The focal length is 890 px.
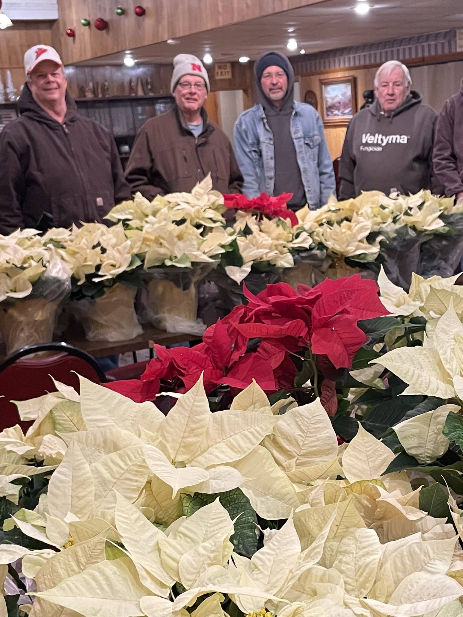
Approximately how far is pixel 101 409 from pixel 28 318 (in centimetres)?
166

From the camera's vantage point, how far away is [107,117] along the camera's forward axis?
10.3 metres

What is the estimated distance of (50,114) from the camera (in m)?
4.02

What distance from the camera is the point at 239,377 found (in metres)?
1.18

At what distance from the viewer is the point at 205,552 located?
709mm

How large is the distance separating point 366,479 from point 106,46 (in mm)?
9717

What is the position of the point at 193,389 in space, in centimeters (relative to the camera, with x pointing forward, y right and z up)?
(89, -4, -8)

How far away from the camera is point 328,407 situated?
49.0 inches

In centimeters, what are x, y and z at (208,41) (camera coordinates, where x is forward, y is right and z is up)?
(913, -22, 263)

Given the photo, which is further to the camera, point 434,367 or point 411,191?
point 411,191

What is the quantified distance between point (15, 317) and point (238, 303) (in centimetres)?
75

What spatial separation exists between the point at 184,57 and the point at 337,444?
12.8ft

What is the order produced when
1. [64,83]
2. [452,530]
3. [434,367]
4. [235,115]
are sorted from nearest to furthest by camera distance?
[452,530], [434,367], [64,83], [235,115]

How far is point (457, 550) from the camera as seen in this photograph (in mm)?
824

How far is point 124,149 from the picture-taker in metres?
10.4

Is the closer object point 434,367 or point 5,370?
point 434,367

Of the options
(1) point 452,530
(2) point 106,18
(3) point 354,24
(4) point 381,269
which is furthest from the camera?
(2) point 106,18

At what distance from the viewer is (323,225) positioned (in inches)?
118

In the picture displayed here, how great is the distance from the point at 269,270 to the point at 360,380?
1.44 m

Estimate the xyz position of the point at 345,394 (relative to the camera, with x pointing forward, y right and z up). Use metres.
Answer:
(1.29, 0.17, -0.13)

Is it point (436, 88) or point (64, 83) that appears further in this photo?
point (436, 88)

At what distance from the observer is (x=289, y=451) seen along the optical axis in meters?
0.94

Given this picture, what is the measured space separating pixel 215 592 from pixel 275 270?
2.04 meters
